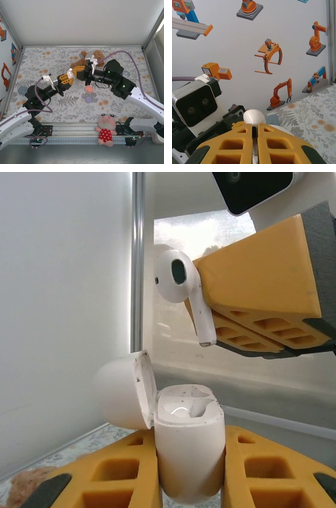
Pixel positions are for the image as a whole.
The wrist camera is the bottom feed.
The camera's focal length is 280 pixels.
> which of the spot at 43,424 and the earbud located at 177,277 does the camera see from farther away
the spot at 43,424
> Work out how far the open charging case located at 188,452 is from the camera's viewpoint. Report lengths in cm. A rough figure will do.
7 cm
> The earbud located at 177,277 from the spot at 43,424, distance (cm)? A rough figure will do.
79 cm
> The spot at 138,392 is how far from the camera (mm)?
75 mm
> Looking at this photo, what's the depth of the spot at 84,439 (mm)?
793 mm
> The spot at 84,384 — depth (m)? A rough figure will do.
0.85 m
